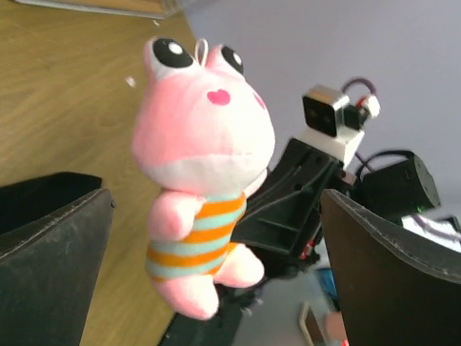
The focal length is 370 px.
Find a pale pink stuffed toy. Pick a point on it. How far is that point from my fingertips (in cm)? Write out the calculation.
Where the fingertips would meet: pixel (214, 196), depth ≈ 14.9 cm
Pale pink stuffed toy: pixel (203, 142), depth ≈ 23.6 cm
Forward = object depth − fingertip depth = 23.6 − 14.9 = 8.7 cm
Right of the fingertips ≈ -1.1 cm
Down from the fingertips ≈ -2.3 cm
Total distance = √(forward² + right² + down²) = √(8.7² + (-1.1)² + (-2.3)²) = 9.1 cm
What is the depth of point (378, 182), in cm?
38.1
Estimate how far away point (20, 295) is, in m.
0.085
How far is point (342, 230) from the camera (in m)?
0.121
